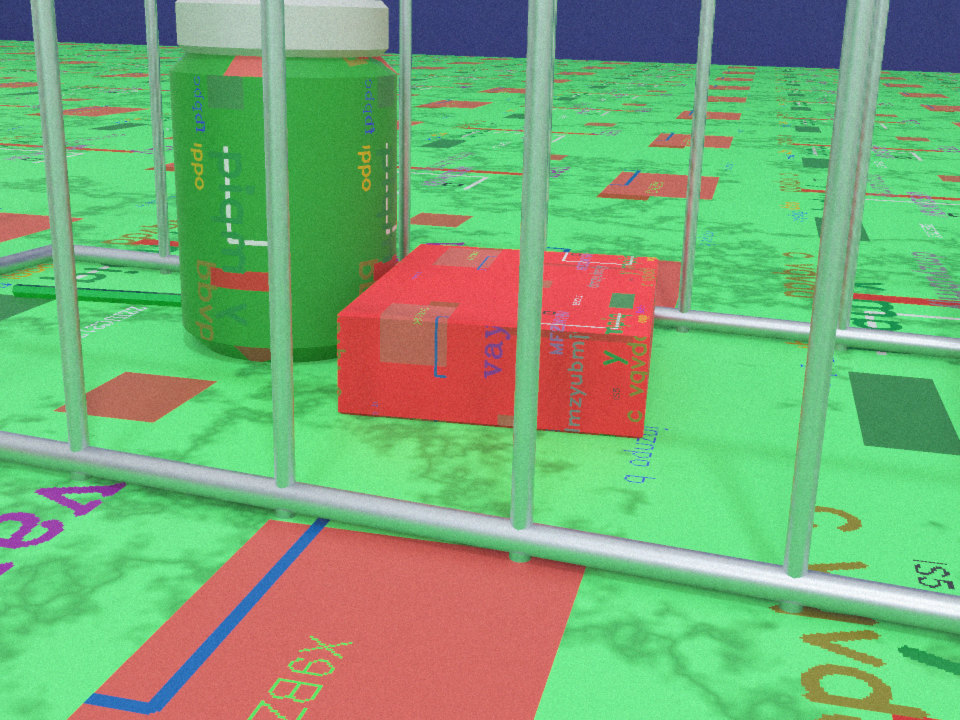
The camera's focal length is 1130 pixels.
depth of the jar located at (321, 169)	30.5cm
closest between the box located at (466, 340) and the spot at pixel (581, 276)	The box located at (466, 340)
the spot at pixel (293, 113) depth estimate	29.8cm
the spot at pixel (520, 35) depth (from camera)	275.8cm
